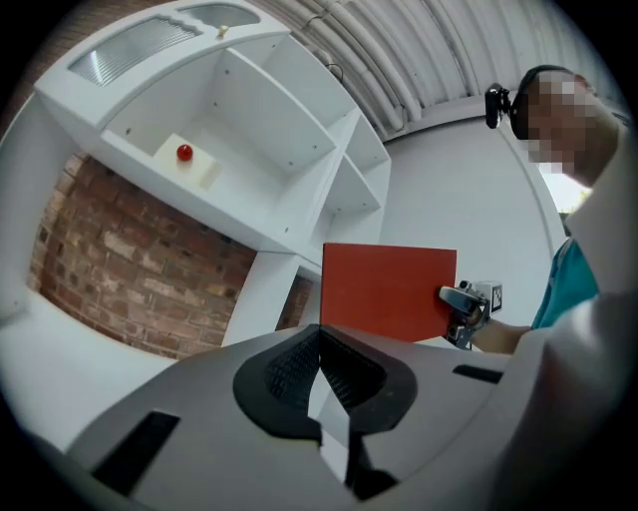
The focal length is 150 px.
<question>I need to know which is nearer the camera, the spot at (373, 269) or the spot at (441, 234).
(1) the spot at (441, 234) (2) the spot at (373, 269)</question>
<answer>(2) the spot at (373, 269)</answer>
<question>Which is closer to the camera if you compare the spot at (338, 143) and the spot at (429, 265)?
(1) the spot at (429, 265) (2) the spot at (338, 143)</question>
<answer>(1) the spot at (429, 265)</answer>
<question>Work out how far the spot at (212, 210) is from the camera's viewpoint.
(1) 74.9 centimeters (2) 39.7 centimeters (3) 21.0 centimeters</question>
<answer>(3) 21.0 centimeters</answer>
